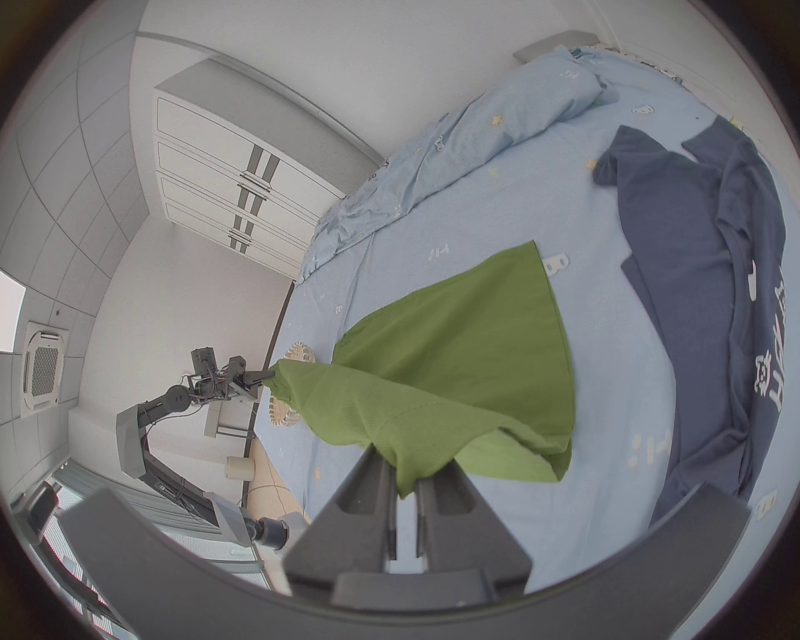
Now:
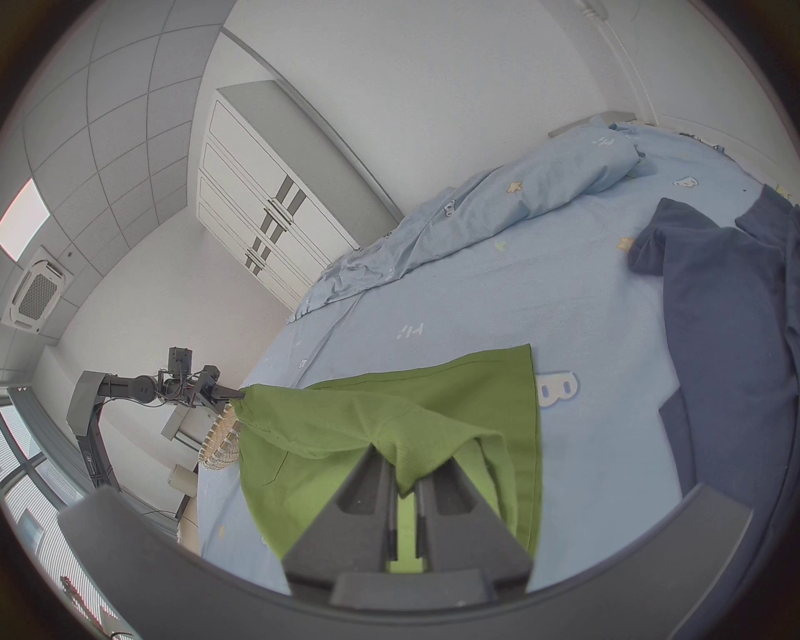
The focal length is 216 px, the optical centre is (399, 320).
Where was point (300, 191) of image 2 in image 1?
[272, 156]
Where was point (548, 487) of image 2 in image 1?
[565, 318]
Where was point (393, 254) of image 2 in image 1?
[396, 193]
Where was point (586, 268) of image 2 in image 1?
[564, 184]
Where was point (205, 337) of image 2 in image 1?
[217, 328]
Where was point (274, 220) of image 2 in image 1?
[251, 193]
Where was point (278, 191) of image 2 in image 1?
[248, 163]
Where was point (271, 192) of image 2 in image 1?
[241, 166]
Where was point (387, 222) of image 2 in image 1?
[366, 166]
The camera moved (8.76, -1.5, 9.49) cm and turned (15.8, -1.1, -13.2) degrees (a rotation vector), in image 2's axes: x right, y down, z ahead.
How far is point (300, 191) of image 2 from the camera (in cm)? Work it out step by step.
In image 1: (272, 156)
Lens distortion: too large to triangulate
Depth ~ 113.7 cm
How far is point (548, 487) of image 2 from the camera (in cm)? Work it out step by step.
In image 1: (565, 318)
Lens distortion: too large to triangulate
Depth ~ 10.9 cm
